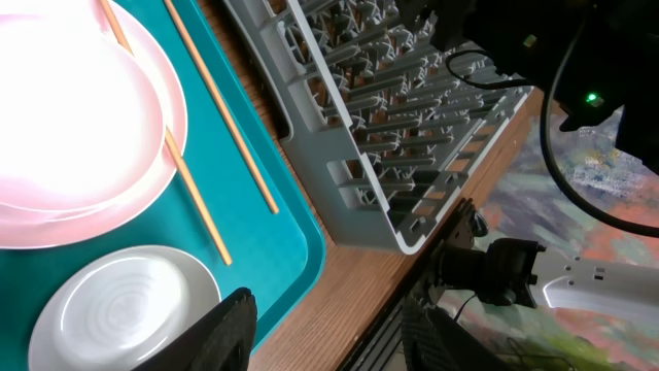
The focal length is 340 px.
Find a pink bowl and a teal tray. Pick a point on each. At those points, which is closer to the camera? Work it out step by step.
Pink bowl: at (83, 128), depth ≈ 24.6 cm
Teal tray: at (275, 242), depth ≈ 36.3 cm
Depths: 24.6 < 36.3
Closer: pink bowl
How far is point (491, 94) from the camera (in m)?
0.574
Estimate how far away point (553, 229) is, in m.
0.942
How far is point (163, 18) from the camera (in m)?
0.286
